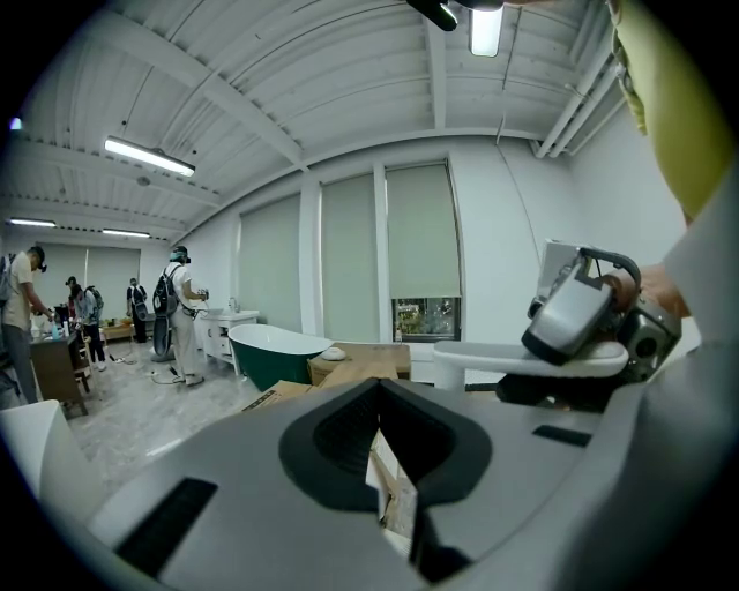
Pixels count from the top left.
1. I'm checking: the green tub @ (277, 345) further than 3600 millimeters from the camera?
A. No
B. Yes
A
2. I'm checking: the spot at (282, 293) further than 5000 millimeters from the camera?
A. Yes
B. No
B
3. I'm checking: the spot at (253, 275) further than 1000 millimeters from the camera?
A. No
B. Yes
B
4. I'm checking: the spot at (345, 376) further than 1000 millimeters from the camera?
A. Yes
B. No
B
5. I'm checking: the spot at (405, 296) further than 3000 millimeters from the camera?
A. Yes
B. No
B
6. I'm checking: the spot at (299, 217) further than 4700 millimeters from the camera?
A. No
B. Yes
A
